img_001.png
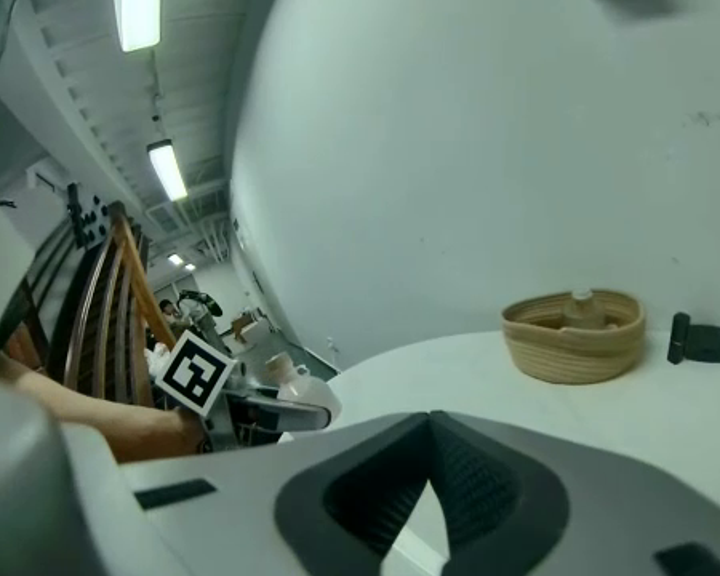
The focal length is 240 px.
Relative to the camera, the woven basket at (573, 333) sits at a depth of 22.8 cm.
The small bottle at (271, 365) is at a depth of 30.4 cm.
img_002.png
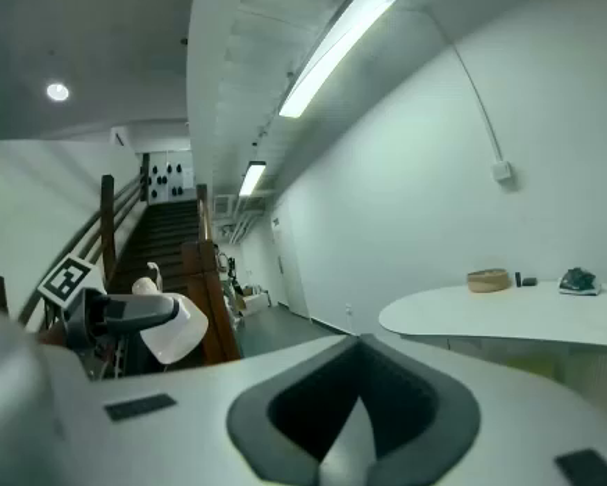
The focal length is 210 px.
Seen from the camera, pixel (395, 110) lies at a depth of 125.8 cm.
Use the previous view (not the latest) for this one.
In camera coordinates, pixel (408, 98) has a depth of 43.7 cm.
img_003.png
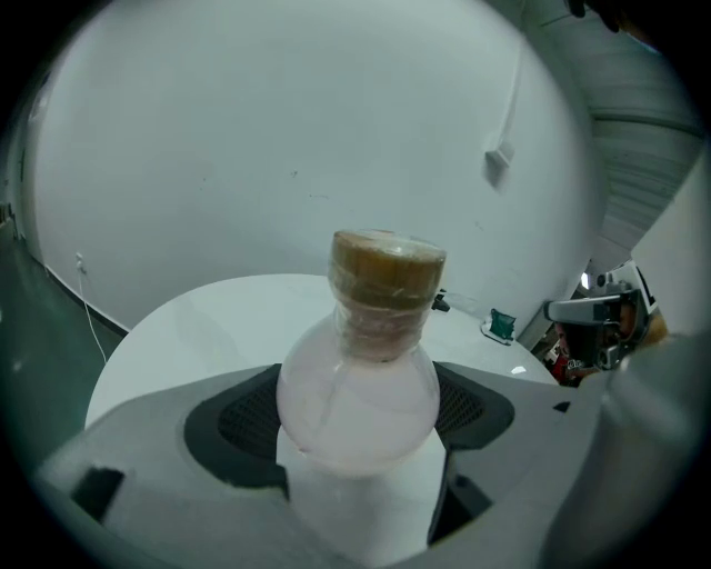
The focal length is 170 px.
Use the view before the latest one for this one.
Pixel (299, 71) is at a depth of 114.2 cm.
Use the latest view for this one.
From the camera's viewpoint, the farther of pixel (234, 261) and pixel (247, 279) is pixel (234, 261).
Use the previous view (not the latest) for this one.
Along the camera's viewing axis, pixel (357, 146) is 170.6 cm out.
